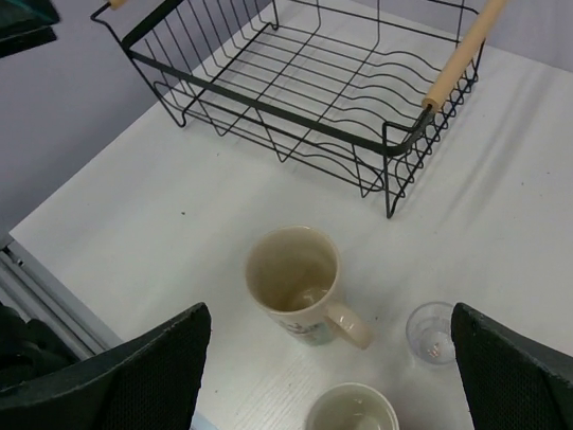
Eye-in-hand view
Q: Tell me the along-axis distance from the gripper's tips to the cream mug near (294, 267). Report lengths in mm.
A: 196 millimeters.
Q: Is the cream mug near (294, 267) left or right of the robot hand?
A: Left.
